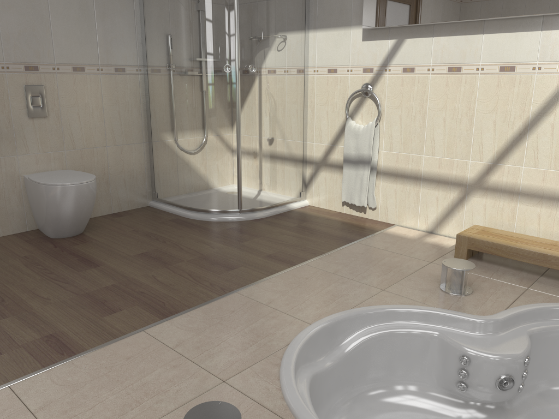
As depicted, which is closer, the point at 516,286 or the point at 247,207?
the point at 516,286

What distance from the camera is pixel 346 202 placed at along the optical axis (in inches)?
143

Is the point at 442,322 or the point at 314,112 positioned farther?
the point at 314,112

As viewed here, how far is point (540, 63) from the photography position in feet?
8.46

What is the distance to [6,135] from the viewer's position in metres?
3.00

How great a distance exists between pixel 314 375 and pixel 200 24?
2352 mm

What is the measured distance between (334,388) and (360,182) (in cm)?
174

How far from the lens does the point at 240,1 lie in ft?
10.2

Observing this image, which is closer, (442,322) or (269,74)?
(442,322)

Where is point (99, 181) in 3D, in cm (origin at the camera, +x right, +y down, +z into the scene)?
(-130, -20, 350)

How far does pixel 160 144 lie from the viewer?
11.9ft

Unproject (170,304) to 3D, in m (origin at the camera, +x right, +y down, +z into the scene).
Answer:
(-0.49, 0.43, 2.16)

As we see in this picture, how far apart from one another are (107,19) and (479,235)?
279 cm

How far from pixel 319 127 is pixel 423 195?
37.9 inches

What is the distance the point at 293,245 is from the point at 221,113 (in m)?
1.05

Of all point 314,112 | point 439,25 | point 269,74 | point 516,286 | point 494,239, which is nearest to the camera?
point 516,286

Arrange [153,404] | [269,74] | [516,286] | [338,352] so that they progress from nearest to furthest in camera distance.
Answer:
[153,404] < [338,352] < [516,286] < [269,74]

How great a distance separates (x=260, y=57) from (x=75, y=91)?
50.0 inches

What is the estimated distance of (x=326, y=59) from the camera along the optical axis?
3507 mm

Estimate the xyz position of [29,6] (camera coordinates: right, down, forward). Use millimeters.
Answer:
(-1530, -1245, 2965)

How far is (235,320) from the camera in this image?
2.02 meters

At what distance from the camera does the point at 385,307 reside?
2.10m

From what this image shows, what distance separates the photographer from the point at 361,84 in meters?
3.35
